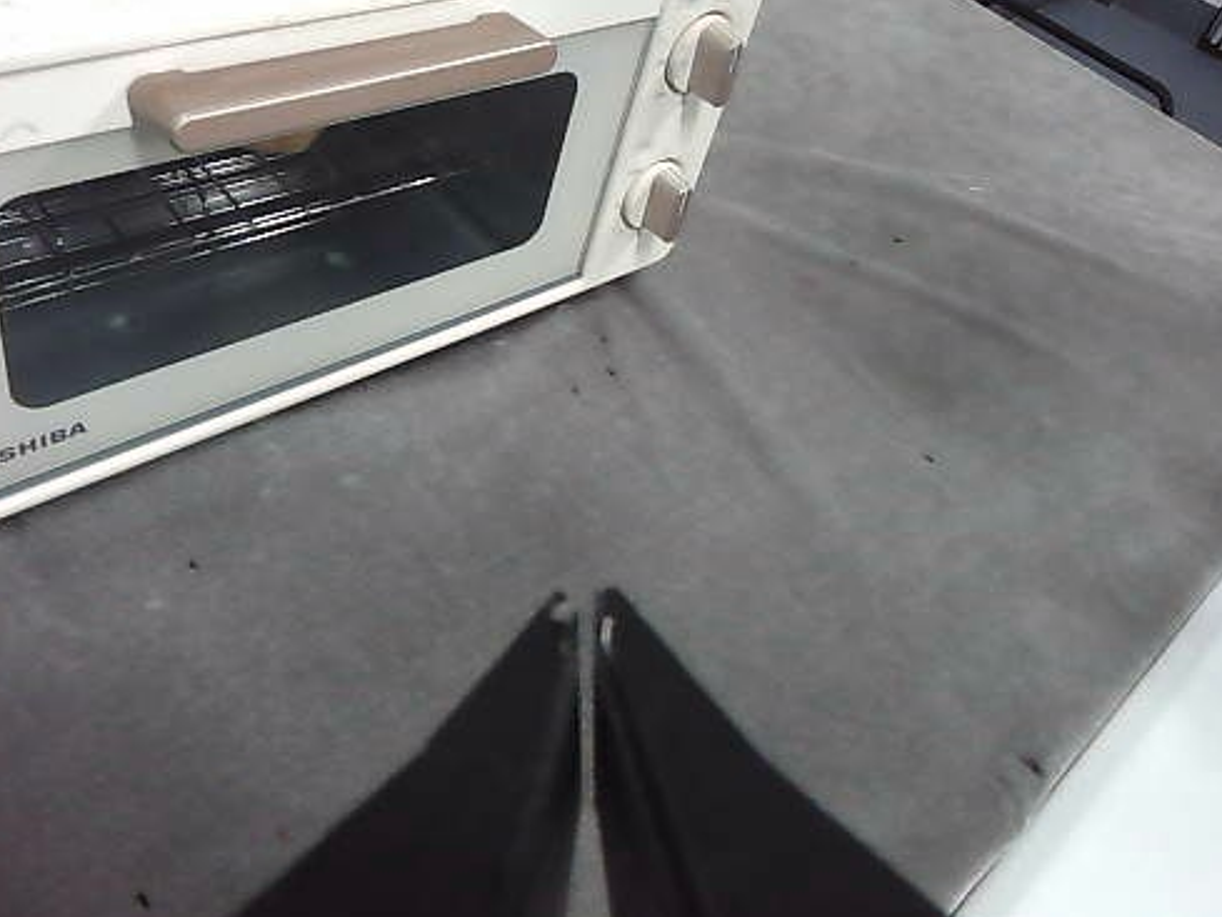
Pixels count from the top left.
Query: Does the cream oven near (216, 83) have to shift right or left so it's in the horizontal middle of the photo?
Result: right
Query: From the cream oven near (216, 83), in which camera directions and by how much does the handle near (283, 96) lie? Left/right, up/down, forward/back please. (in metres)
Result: right 0.019 m, down 0.003 m, forward 0.001 m
